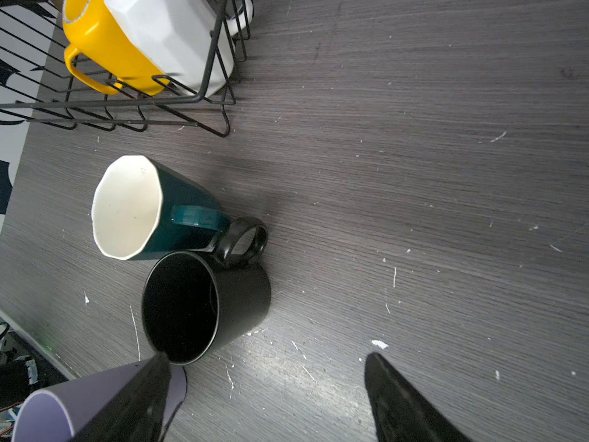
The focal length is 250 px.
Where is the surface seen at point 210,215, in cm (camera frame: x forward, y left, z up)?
(19.4, 6.9, 0.4)

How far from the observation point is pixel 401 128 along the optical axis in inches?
9.69

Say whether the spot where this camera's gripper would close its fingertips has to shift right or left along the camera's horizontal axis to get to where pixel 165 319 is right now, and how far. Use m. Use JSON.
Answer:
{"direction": "left", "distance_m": 0.107}

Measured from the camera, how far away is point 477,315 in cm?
21.0

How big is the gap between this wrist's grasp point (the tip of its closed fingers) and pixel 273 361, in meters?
0.18

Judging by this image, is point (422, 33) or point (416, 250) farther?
point (422, 33)

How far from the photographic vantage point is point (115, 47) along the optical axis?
0.791 feet

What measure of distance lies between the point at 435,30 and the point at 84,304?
0.54 meters

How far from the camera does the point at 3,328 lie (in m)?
0.40

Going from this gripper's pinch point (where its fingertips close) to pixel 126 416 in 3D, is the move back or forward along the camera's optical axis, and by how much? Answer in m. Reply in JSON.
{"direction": "back", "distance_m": 0.033}

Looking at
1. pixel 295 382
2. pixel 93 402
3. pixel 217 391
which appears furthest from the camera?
pixel 217 391

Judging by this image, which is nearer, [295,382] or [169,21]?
[169,21]

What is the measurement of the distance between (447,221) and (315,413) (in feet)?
0.67

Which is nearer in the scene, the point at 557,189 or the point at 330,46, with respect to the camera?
the point at 557,189

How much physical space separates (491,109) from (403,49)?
95 millimetres

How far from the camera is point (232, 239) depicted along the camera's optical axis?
0.20m

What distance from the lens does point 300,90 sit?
0.930ft

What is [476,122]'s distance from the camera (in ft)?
0.75

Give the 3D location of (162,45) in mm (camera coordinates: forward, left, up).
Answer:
(211, 118, 146)

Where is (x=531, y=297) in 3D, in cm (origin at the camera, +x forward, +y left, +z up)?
(20.2, -17.4, -5.3)

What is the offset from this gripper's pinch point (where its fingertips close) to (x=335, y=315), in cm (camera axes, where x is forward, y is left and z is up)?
(14.8, -4.7, -3.3)

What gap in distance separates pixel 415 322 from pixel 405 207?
94 mm

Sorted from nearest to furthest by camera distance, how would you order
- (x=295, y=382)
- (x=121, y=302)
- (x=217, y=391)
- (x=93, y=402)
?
(x=93, y=402) < (x=295, y=382) < (x=217, y=391) < (x=121, y=302)

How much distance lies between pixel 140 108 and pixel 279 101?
0.23m

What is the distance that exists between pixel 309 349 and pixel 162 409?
18.3cm

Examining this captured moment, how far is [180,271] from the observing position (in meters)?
0.22

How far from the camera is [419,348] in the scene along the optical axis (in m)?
0.22
